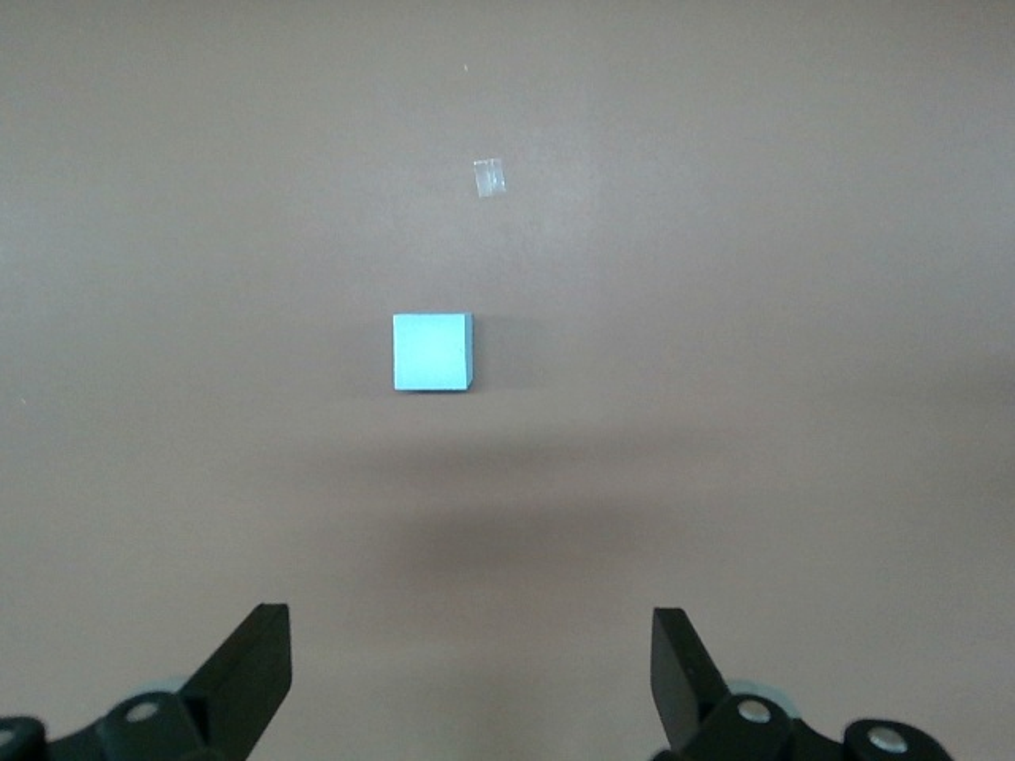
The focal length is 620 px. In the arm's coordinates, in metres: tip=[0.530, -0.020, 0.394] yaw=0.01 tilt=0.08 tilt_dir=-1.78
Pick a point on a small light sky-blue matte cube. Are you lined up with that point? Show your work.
Small light sky-blue matte cube: pixel (432, 341)
Spot straight below the gripper: (508, 384)
Gap right in the picture ~ -0.059 m
Gap up in the picture ~ 0.045 m
Picture right, in the arm's axes = (cos(yaw), sin(yaw)) = (cos(0.01), sin(0.01)) = (1.000, 0.010)
Picture up, in the arm's axes = (-sin(yaw), cos(yaw)) = (-0.010, 1.000)
Move = gap right * picture right + gap up * picture up = -0.059 * (1.000, 0.010) + 0.045 * (-0.010, 1.000) = (-0.059, 0.044) m
Target = tip + move = (0.530, -0.020) + (-0.059, 0.044) = (0.471, 0.024) m
Distance to move = sqrt((-0.059)**2 + 0.044**2) = 0.074 m
Lined up (within 0.02 m)? 0.074 >= 0.02, so no
